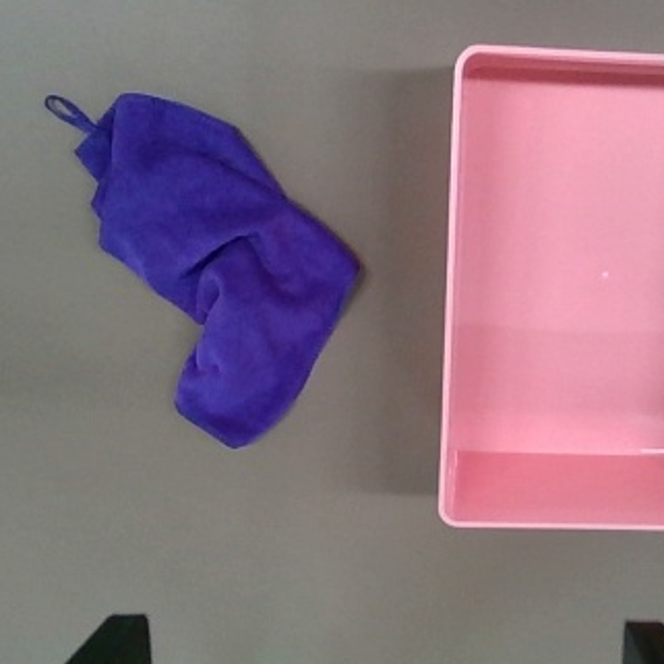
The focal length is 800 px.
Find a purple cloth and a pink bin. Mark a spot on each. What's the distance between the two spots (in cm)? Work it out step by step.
Purple cloth: pixel (191, 212), depth ≈ 57.2 cm
Pink bin: pixel (642, 197), depth ≈ 59.1 cm
Offset in the image plane ≈ 32.7 cm
Depth offset = 59.1 - 57.2 = 1.9 cm
Straight-line distance = sqrt(offset in the image plane^2 + depth offset^2) = sqrt(32.7^2 + 1.9^2) = 32.8 cm
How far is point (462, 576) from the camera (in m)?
0.701
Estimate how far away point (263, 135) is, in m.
0.577
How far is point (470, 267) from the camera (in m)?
0.608
